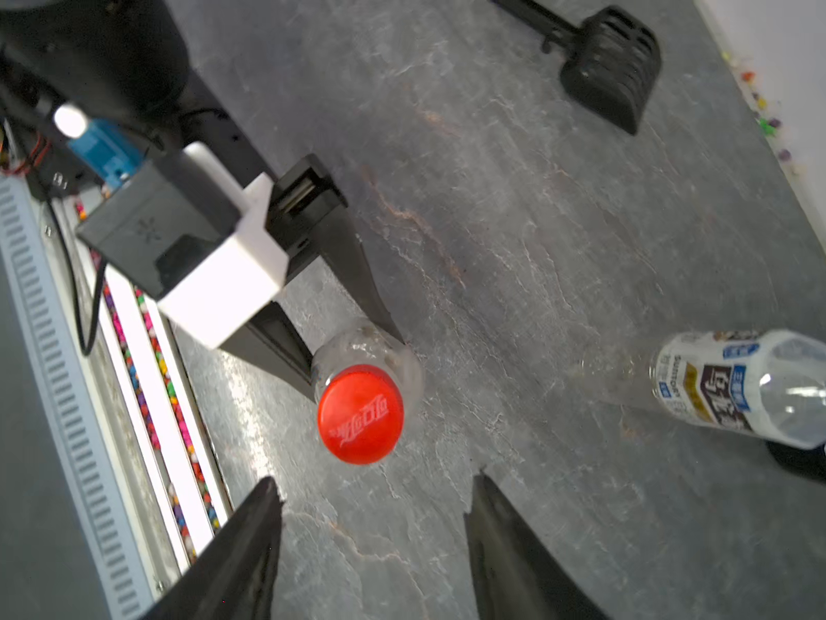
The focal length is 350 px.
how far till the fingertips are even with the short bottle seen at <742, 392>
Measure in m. Around 0.101m
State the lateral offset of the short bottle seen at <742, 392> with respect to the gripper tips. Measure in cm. Right 21.8cm
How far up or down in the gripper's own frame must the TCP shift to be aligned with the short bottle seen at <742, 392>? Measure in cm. Down 4.9cm
